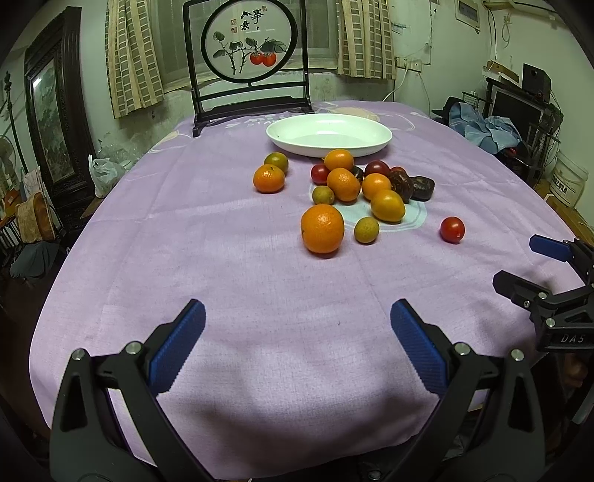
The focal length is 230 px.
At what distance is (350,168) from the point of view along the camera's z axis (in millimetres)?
293

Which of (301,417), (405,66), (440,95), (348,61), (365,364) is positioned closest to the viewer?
(301,417)

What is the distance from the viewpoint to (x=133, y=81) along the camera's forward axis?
2.400ft

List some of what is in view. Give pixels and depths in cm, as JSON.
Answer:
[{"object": "empty white plate", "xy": [328, 134], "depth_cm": 47.8}, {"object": "large orange", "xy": [322, 228], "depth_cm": 20.0}, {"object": "dark stand", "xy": [251, 55], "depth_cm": 50.0}, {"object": "purple cloth", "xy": [222, 259], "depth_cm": 22.1}]

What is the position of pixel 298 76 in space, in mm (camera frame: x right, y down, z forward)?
(8, -893, 1063)

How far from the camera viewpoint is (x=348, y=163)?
28.7 cm

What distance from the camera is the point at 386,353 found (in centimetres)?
14.0

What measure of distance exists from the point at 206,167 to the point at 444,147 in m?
0.524

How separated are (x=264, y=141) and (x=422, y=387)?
49.3cm

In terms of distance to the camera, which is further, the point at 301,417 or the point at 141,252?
the point at 141,252

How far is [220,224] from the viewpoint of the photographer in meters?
0.263

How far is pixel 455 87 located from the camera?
1059 millimetres

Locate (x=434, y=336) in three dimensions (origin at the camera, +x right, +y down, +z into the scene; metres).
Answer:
(0.053, 0.039, 0.070)

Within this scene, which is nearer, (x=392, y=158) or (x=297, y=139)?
(x=392, y=158)

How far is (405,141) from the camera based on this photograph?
456 mm

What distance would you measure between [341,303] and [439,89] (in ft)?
5.554

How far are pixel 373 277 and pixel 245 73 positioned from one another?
665 mm

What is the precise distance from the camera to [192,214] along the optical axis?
0.925 ft
